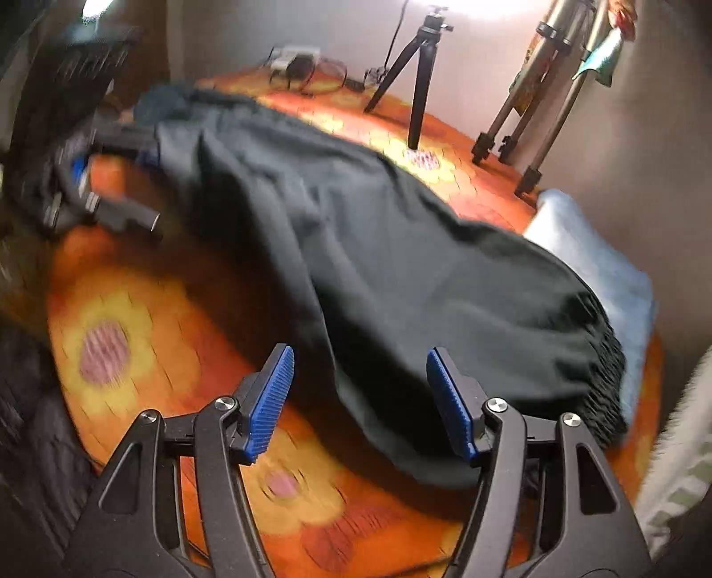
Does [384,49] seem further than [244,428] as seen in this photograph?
Yes

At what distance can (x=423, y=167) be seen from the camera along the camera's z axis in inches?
12.17

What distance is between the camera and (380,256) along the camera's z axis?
21.2 cm

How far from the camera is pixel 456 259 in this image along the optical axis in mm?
221

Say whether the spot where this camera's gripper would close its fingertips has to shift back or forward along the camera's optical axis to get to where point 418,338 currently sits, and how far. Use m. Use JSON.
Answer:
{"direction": "forward", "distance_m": 0.040}

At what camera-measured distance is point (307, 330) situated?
0.506 feet

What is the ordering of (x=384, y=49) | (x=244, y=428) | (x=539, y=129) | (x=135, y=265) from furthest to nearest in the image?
(x=384, y=49) > (x=539, y=129) > (x=135, y=265) > (x=244, y=428)

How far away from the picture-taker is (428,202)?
25.4 centimetres

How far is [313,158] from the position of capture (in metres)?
0.265

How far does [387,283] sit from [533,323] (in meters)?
0.113

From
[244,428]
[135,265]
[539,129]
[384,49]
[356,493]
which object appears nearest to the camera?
[244,428]

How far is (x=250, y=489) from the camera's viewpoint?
12.5 cm

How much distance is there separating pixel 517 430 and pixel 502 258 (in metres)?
0.183

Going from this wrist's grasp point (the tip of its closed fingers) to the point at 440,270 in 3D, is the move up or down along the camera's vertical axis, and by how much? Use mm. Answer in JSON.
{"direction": "up", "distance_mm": 46}

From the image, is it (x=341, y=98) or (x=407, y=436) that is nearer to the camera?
(x=407, y=436)

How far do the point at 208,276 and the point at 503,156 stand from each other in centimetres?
46.4

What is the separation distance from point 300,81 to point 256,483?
2.029ft

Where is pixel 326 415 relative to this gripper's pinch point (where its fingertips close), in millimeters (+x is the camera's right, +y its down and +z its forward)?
(-19, 48, 31)

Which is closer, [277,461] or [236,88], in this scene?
[277,461]

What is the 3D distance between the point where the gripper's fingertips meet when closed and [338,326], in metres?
0.034

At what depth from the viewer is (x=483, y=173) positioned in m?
0.334

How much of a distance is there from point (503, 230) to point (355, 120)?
270 mm

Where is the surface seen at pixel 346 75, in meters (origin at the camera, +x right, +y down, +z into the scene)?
(-0.019, -0.456, 0.478)

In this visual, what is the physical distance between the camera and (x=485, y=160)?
14.48 inches

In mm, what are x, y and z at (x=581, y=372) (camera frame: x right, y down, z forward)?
(148, 59, 127)

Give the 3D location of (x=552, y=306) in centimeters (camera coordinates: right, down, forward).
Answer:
(14.8, 1.8, 16.8)

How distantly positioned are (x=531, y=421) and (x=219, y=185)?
21.8cm
